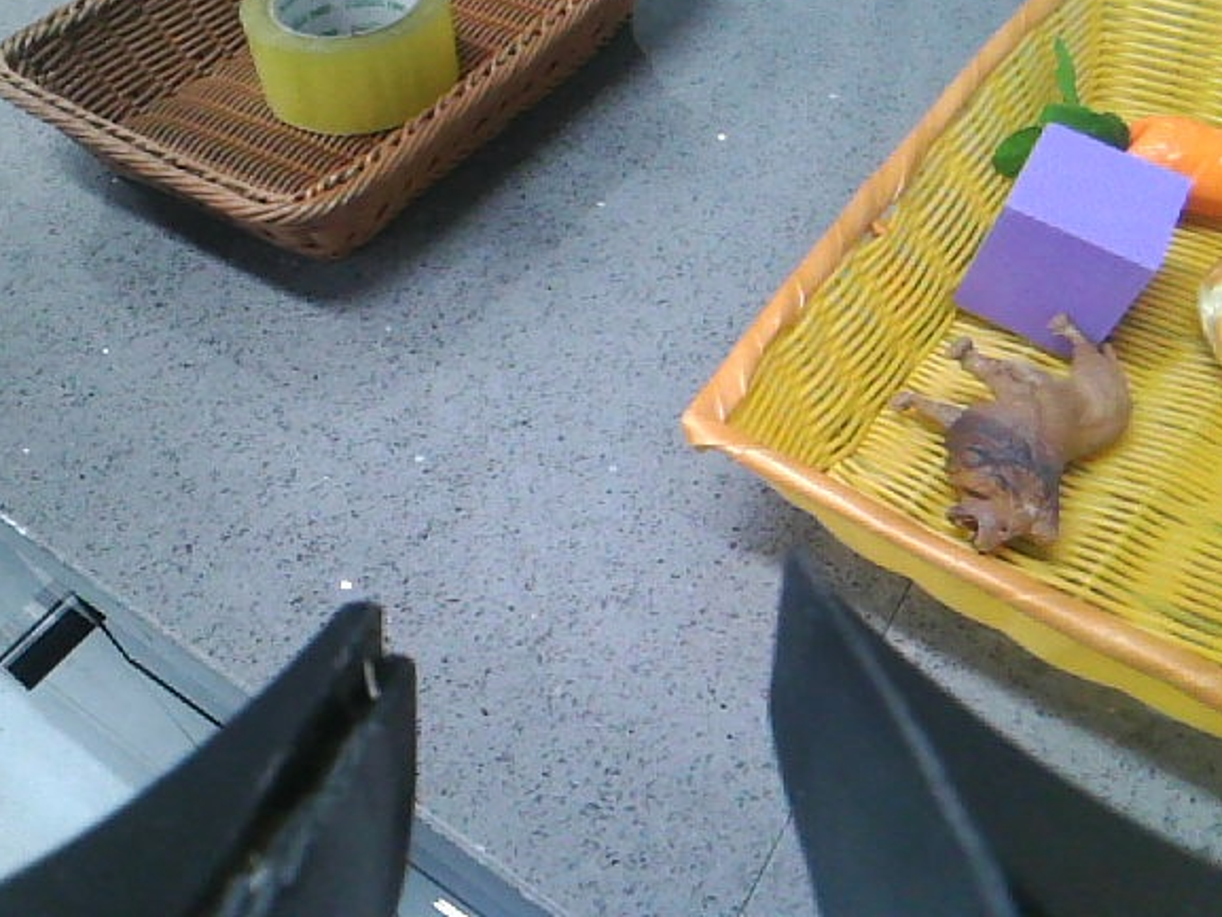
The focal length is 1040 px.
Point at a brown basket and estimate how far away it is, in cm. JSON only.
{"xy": [140, 70], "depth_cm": 59.2}
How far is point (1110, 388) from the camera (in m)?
0.391
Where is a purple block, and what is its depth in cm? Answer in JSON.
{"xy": [1083, 234], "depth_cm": 39.4}
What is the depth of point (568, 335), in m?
0.473
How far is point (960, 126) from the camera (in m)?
0.464
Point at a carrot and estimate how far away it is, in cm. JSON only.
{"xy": [1187, 145], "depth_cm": 45.8}
